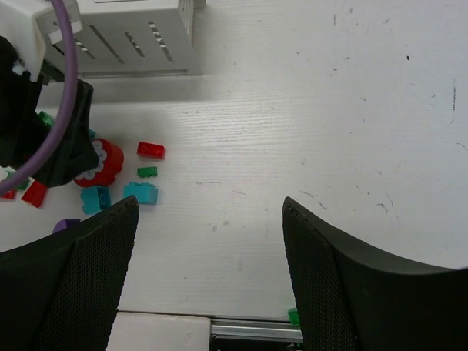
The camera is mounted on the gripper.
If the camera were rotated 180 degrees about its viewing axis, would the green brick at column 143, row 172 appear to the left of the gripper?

No.

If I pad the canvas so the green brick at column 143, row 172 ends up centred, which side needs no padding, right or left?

Right.

